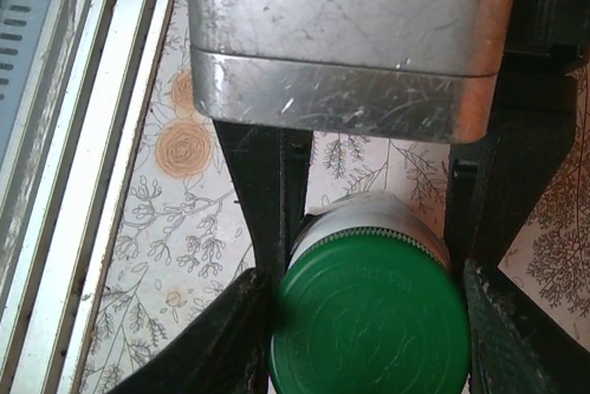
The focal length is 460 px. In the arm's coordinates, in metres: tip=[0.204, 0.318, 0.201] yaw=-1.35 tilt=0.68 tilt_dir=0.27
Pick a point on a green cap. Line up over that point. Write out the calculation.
Green cap: pixel (371, 335)
Where the gripper would land: (366, 287)
Error right in the image ≈ 0.001 m
Error up in the image ≈ -0.007 m
Image right, in the arm's axes = (cos(yaw), sin(yaw)) = (cos(-1.35), sin(-1.35)) = (0.219, -0.976)
Image up, in the arm's axes = (-sin(yaw), cos(yaw)) = (0.976, 0.219)
Move = error right × image right + error up × image up = 0.001 × (0.219, -0.976) + (-0.007) × (0.976, 0.219) = (-0.007, -0.003) m
Goal = tip + move = (0.204, 0.318) + (-0.007, -0.003) = (0.197, 0.315) m
Distance to move = √((-0.007)² + (-0.003)²) = 0.008 m
Lined up already (within 0.02 m)? 0.008 < 0.02, so yes
